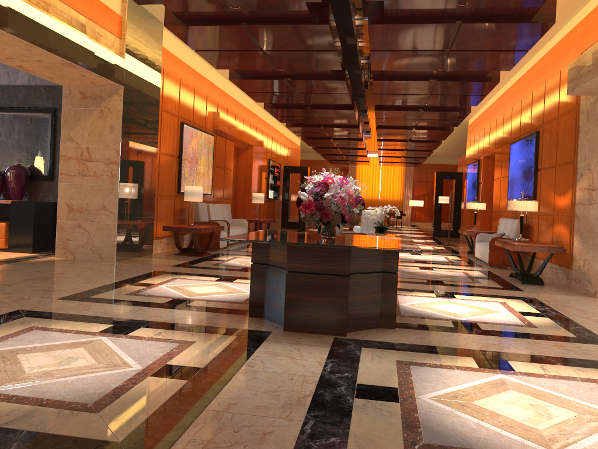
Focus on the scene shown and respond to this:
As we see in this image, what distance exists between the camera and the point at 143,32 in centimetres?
865

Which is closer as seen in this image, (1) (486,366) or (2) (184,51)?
(1) (486,366)

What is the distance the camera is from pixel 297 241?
4188mm

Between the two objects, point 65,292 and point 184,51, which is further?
point 184,51

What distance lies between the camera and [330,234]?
4.81 m

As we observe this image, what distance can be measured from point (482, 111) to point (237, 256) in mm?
9710

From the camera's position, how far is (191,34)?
23.1 ft

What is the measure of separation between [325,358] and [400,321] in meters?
1.49

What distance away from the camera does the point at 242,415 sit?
8.39 feet

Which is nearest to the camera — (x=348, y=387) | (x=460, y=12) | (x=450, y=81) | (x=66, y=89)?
(x=348, y=387)

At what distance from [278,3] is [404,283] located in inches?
160

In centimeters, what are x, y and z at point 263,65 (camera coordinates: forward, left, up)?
(851, 58, 227)

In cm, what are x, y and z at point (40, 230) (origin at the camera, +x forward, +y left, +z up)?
(877, 439, -45)

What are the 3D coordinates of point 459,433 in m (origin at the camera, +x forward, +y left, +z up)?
(2.47, -0.76, -1.09)

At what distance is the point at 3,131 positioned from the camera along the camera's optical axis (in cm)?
955

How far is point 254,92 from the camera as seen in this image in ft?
35.1

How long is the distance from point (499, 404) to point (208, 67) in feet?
35.2

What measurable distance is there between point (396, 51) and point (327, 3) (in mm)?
1457

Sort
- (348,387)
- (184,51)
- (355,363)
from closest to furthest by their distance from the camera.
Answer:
(348,387)
(355,363)
(184,51)

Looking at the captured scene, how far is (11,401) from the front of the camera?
2.59m

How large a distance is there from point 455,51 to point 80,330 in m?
5.95

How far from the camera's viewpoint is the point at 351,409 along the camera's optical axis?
2.69 meters

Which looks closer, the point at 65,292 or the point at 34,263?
the point at 65,292
